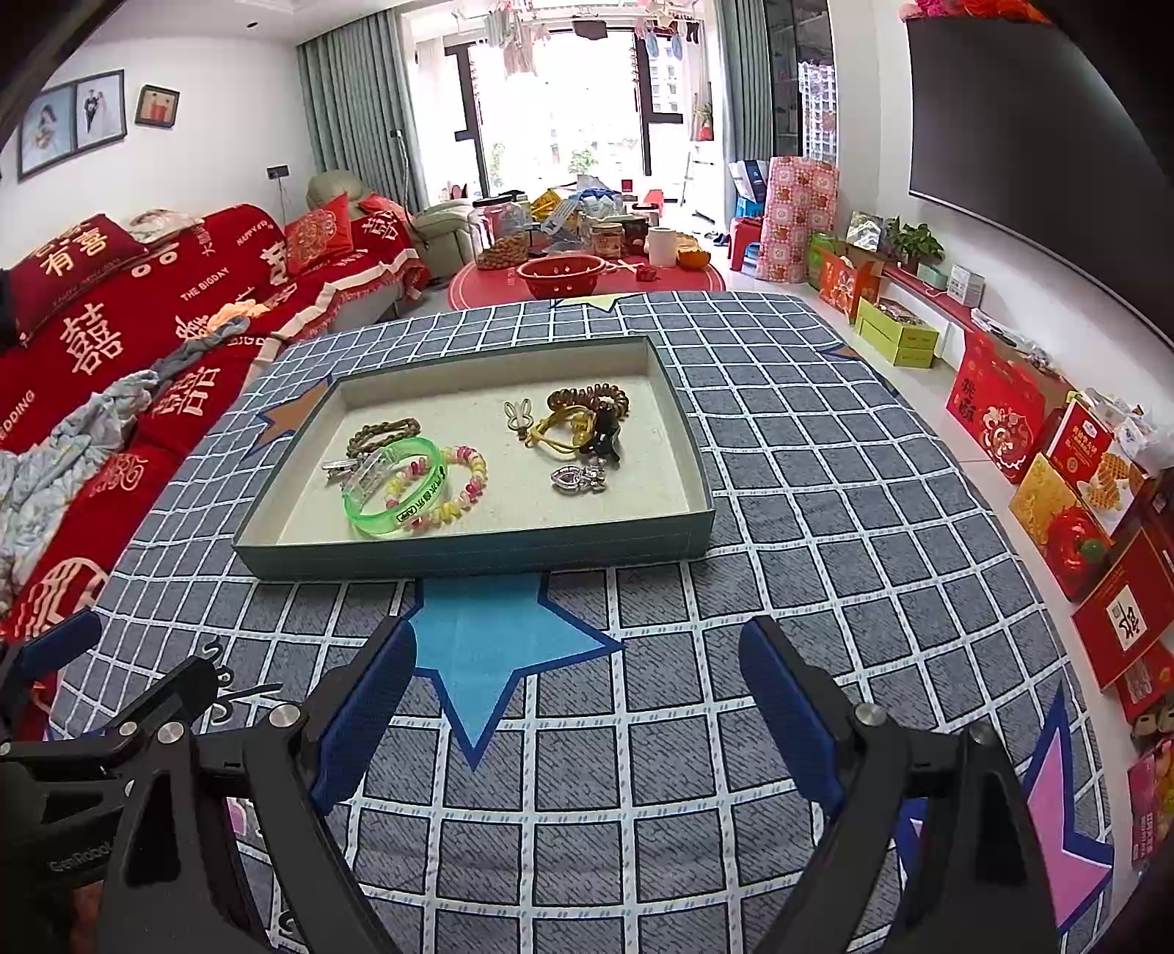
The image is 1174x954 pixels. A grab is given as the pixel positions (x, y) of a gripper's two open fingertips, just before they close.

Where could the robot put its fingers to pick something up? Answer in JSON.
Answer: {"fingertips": [[519, 430], [635, 444]]}

